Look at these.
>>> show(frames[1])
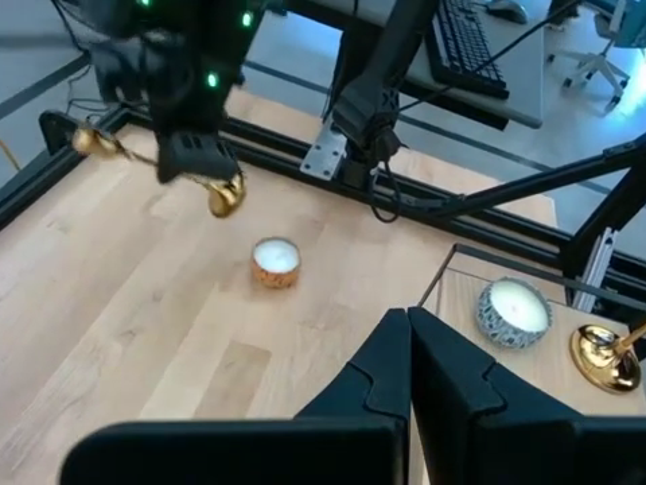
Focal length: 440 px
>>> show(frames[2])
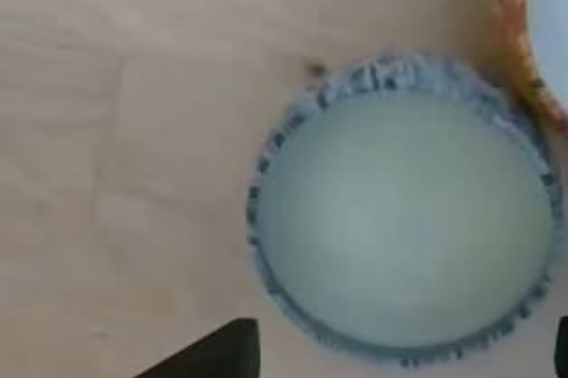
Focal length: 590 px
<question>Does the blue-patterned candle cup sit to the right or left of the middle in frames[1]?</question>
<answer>right</answer>
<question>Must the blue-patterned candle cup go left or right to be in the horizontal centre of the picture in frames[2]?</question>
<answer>left</answer>
